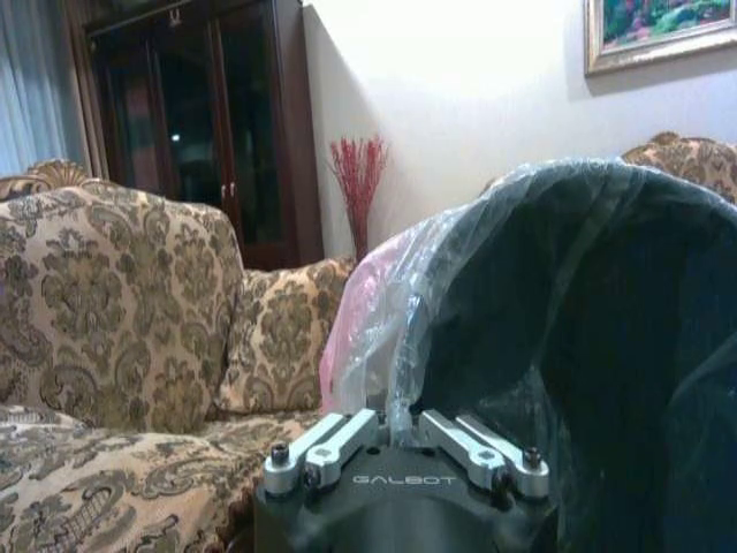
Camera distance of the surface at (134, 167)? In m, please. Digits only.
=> 2.732
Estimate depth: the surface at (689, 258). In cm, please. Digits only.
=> 22.1
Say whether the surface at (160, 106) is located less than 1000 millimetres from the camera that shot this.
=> No.
